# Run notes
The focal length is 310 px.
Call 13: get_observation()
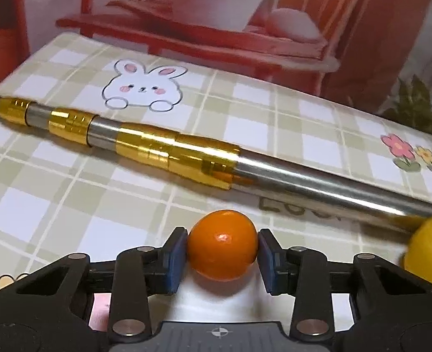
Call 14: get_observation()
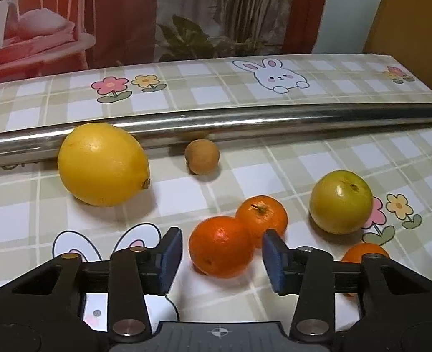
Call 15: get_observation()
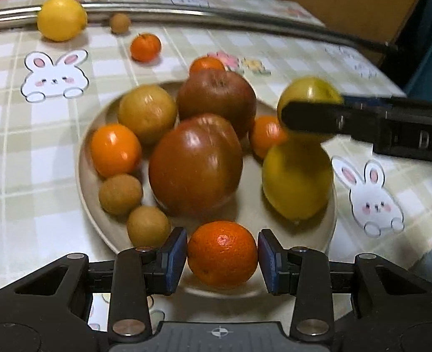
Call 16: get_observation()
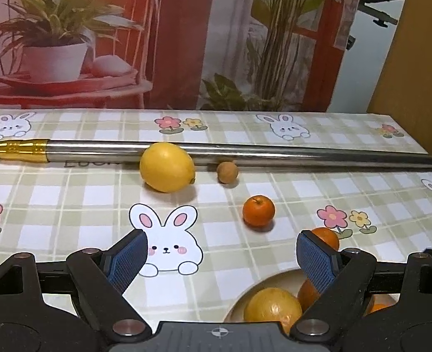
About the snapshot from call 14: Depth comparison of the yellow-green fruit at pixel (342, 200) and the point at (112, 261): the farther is the yellow-green fruit at pixel (342, 200).
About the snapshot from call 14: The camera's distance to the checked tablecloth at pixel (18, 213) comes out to 19.1 cm.
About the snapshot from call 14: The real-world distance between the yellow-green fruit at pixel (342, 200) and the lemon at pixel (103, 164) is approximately 15.2 cm.
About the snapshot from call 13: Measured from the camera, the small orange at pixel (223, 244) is 13.3 cm away.
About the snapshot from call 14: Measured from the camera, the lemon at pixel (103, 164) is 18.0 cm away.
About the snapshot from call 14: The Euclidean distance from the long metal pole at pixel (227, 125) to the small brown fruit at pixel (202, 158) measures 4.2 cm.
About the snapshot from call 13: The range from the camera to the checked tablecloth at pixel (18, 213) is 16.5 cm.
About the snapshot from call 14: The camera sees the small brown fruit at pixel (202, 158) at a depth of 22.9 cm.
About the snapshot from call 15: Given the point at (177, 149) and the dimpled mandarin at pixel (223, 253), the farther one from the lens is the point at (177, 149).
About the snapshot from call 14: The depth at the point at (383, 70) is 45.2 cm.
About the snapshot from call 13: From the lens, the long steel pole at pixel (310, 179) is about 19.4 cm away.
